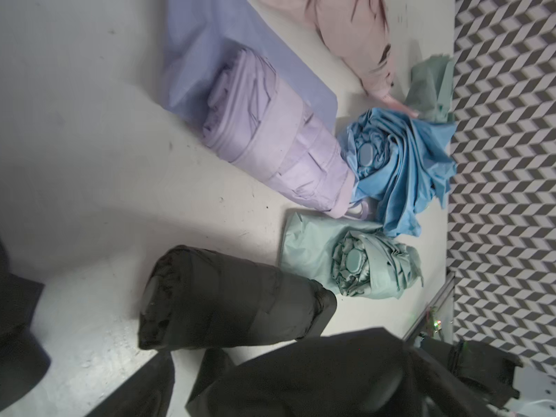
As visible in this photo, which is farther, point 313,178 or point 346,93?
point 346,93

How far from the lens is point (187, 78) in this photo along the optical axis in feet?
0.443

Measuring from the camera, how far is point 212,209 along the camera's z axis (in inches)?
6.77

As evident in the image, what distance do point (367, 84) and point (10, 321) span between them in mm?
342

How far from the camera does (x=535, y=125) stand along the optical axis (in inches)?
20.59

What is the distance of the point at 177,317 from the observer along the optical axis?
112 millimetres

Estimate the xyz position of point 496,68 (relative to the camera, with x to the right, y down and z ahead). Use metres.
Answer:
(0.498, -0.301, 0.556)

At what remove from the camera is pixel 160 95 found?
0.145 meters

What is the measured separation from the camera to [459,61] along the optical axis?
1.963 ft

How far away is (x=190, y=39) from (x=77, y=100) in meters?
0.067

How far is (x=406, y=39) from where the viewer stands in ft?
1.186

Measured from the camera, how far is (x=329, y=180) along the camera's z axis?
7.89 inches

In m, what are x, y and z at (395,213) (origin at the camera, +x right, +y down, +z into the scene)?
(0.144, 0.007, 0.286)

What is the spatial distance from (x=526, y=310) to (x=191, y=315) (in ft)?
2.696

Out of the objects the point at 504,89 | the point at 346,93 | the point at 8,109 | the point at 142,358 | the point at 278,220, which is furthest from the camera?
the point at 504,89

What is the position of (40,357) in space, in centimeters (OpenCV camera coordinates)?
(-10.4, 6.1, 9.7)

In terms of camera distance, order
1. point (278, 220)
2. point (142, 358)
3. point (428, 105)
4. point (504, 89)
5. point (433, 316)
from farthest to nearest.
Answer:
point (504, 89), point (433, 316), point (428, 105), point (278, 220), point (142, 358)

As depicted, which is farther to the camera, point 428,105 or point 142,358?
point 428,105

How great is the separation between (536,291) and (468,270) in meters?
0.133

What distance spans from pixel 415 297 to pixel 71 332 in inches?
19.56

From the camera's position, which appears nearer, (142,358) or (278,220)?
(142,358)

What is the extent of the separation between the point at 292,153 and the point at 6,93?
0.146 metres

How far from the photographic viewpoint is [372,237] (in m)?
0.262
